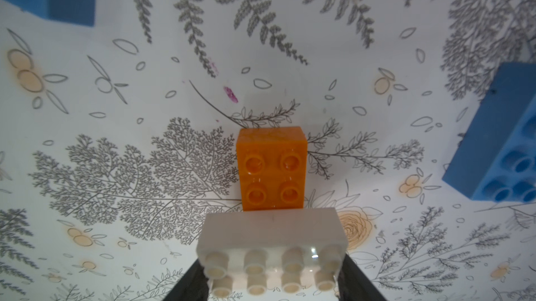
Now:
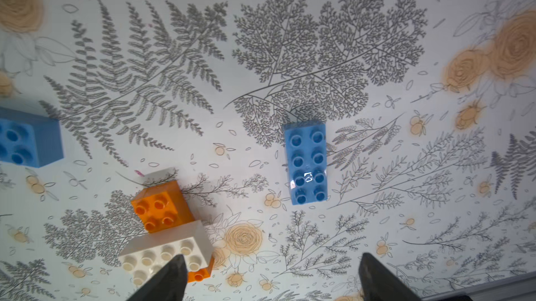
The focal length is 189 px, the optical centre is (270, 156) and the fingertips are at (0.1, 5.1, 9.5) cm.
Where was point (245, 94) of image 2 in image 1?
out of view
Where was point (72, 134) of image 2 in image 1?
out of view
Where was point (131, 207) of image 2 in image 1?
[200, 154]
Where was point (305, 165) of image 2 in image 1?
out of view
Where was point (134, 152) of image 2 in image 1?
[235, 49]
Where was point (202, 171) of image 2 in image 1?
[335, 116]
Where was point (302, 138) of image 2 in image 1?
out of view
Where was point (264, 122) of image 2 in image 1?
[479, 49]
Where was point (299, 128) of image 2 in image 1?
out of view
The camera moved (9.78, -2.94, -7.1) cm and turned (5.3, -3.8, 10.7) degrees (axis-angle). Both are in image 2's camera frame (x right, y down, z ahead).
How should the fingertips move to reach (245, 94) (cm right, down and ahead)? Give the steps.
Same point in image 1: out of view, so can't triangulate
Depth by eye ≈ 14.8 cm
Right of the camera ≈ -1.9 cm
Down from the camera ≈ -4.5 cm
Offset = (right, down, depth) - fingertips = (-1.9, -4.5, 14.8) - (0.1, 5.1, 9.5) = (-2.0, -9.6, 5.3) cm
Would closing now pinch that exact spot? no
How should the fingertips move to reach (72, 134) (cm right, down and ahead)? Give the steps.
Same point in image 1: out of view, so can't triangulate
Depth by eye ≈ 15.0 cm
Right of the camera ≈ -15.8 cm
Down from the camera ≈ -1.6 cm
Offset = (right, down, depth) - fingertips = (-15.8, -1.6, 15.0) - (0.1, 5.1, 9.5) = (-15.9, -6.7, 5.5) cm
Would closing now pinch that exact spot? no
